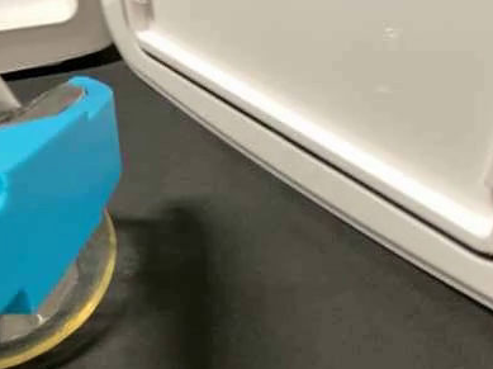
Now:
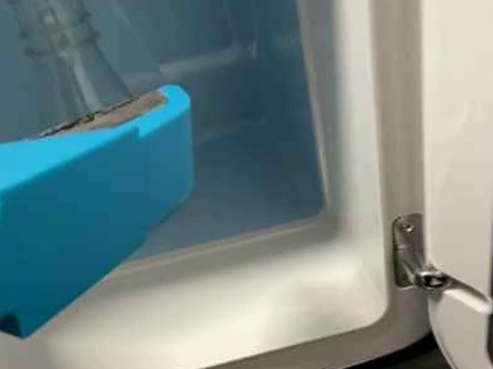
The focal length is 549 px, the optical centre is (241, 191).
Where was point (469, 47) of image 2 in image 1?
out of view
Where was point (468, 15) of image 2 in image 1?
out of view
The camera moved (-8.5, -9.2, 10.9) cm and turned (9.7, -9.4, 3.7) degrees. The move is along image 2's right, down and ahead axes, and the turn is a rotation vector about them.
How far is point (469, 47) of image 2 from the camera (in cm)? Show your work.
Same point in image 1: out of view, so can't triangulate
Depth ≈ 16.0 cm
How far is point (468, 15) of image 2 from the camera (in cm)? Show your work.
Same point in image 1: out of view, so can't triangulate
Depth ≈ 15.7 cm
